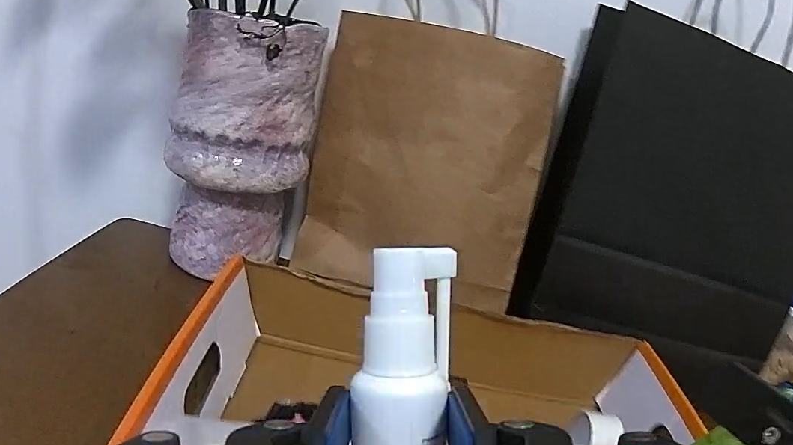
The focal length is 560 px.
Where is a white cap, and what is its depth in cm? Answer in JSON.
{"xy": [405, 342], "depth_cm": 14.3}
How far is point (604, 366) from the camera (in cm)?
43.8
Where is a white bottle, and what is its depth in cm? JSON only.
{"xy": [401, 386], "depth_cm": 13.8}
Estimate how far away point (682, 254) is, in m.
0.440
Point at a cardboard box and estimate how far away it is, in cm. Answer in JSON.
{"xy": [268, 336], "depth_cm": 43.1}
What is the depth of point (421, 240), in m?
0.504
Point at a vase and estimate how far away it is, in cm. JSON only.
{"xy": [243, 113], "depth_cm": 42.8}
